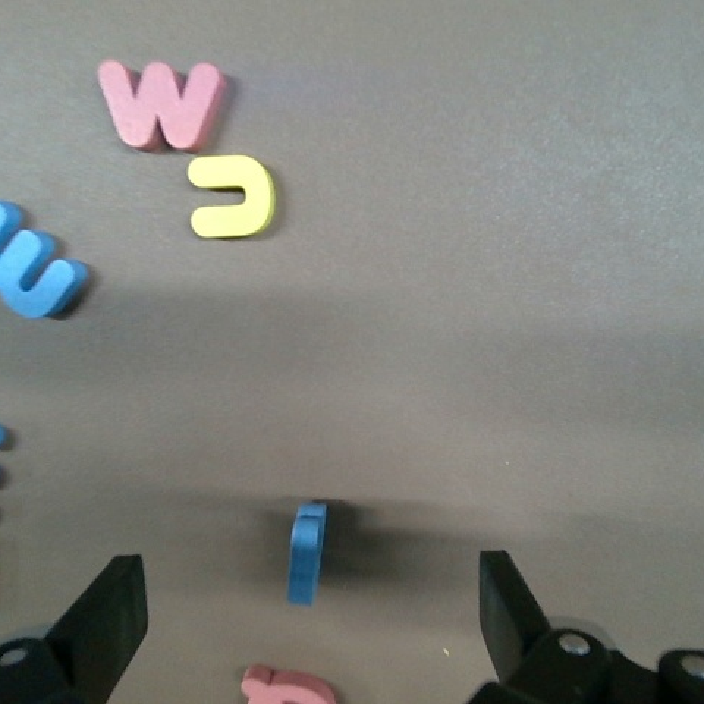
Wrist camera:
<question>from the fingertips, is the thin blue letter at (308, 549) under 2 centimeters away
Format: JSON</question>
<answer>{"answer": true}</answer>
